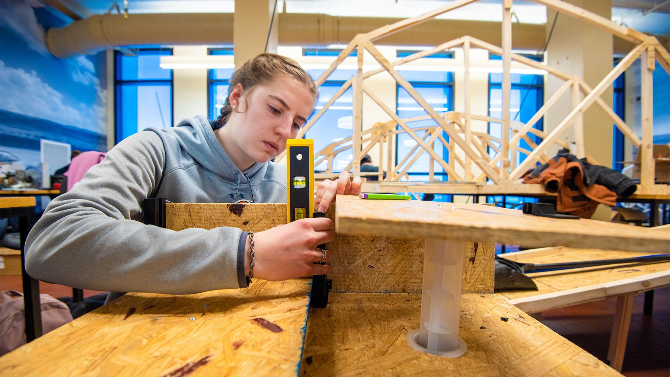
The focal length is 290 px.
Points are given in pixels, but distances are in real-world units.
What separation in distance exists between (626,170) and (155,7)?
9282 millimetres

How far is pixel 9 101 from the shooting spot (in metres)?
5.23

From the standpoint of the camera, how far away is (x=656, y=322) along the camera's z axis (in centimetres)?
233

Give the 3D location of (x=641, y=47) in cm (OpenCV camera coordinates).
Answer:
(292, -134, 276)

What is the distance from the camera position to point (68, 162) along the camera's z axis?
21.2 feet

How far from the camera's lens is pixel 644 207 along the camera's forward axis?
6871 mm

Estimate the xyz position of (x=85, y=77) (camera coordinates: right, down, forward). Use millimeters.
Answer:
(-5866, -2607, 6824)

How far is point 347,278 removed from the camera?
818mm

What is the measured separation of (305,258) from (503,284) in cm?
98

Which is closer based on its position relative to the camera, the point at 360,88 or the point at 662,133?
the point at 360,88

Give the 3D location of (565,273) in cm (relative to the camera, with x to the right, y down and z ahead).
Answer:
(120, 45, 152)

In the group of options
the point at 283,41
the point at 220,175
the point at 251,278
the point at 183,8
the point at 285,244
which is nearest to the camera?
the point at 285,244

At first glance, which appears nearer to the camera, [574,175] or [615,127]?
[574,175]

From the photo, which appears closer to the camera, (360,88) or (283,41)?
(360,88)

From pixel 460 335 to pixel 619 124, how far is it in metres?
3.73

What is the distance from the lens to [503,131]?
260 centimetres

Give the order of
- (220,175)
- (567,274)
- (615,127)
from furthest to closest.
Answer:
(615,127), (567,274), (220,175)

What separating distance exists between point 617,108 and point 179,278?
1126cm

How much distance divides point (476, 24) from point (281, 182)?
18.2 feet

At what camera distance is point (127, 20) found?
523 cm

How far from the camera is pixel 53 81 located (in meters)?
6.00

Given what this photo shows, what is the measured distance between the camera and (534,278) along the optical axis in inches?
57.0

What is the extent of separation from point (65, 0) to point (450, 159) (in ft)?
26.0
